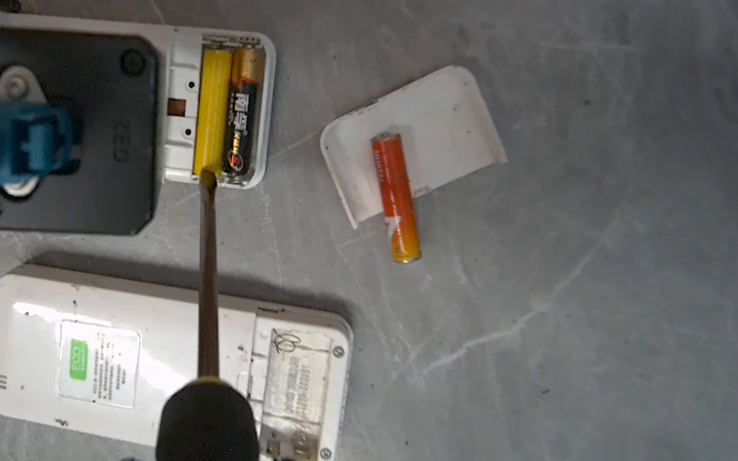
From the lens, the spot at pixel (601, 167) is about 0.217 m away.
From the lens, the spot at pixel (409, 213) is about 0.200 m away.
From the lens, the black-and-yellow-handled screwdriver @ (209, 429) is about 0.087 m away.
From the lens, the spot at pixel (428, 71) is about 0.204 m away.
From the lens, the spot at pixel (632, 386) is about 0.231 m away.
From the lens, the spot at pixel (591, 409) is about 0.231 m away.
